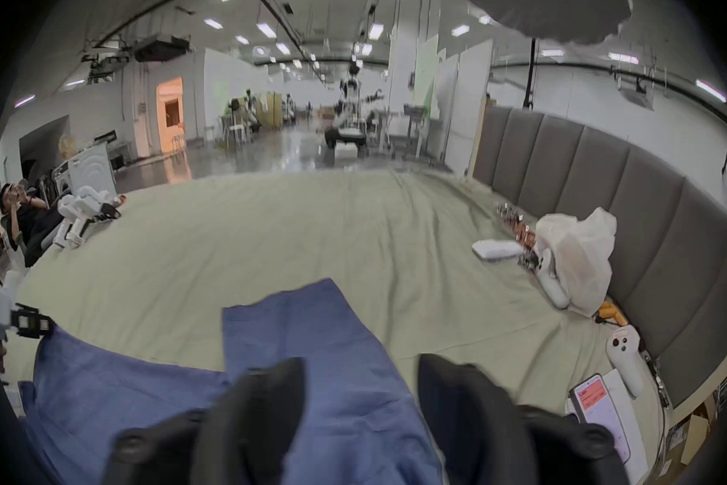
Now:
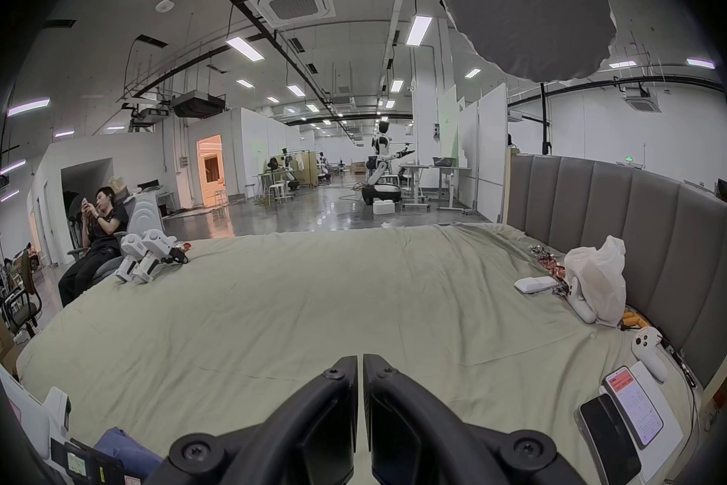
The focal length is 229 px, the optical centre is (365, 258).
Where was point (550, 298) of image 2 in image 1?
[514, 270]
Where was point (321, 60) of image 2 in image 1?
[298, 1]
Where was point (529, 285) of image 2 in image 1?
[490, 251]
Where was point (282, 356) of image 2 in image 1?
[170, 327]
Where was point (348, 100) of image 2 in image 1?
[322, 43]
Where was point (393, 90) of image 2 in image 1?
[372, 36]
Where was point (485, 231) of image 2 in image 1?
[446, 181]
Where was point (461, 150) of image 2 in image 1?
[435, 100]
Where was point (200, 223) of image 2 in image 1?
[157, 171]
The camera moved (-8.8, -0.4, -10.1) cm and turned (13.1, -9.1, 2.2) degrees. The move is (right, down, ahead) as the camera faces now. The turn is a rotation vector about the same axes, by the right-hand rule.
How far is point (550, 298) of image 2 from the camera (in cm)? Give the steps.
Same point in image 1: (514, 270)
Lens distortion: too large to triangulate
Estimated depth ≈ 43.1 cm
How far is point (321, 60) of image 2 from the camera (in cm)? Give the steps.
Same point in image 1: (298, 1)
Lens distortion: too large to triangulate
Estimated depth ≈ 528.8 cm
